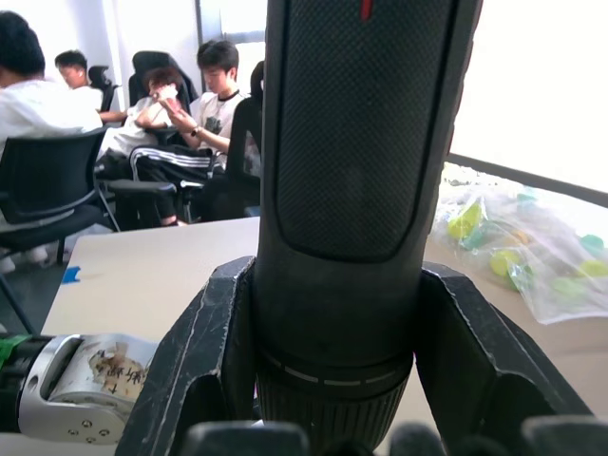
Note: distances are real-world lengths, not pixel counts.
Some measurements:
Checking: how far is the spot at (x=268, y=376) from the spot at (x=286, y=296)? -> Estimated: 0.023 m.
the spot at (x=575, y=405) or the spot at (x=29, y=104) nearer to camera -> The spot at (x=575, y=405) is nearer the lens.
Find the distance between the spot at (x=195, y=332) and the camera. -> 0.064 m, roughly.
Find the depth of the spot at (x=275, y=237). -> The camera is 0.068 m from the spot at (x=275, y=237).
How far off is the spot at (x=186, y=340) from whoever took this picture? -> 0.062 m, roughly.
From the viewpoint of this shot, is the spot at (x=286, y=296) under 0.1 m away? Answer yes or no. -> Yes
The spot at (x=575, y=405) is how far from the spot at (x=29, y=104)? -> I get 1.559 m.
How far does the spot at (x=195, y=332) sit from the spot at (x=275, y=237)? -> Around 0.021 m.
